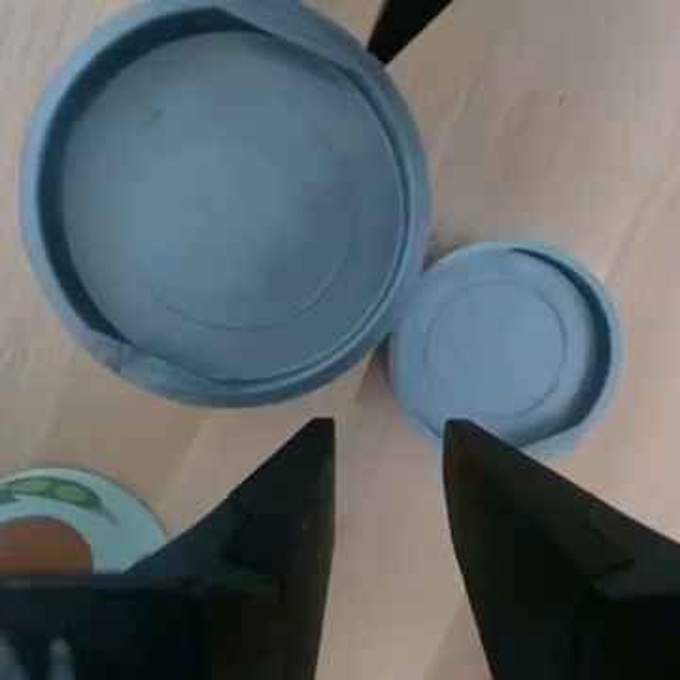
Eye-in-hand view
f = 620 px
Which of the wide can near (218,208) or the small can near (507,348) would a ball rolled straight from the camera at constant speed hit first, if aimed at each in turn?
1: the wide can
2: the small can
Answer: 1: the wide can
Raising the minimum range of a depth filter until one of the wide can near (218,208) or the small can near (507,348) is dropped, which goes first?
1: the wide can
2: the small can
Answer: 1: the wide can
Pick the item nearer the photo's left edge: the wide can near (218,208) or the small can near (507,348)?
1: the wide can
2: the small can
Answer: 1: the wide can
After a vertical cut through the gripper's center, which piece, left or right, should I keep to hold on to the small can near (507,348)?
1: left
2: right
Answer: 2: right
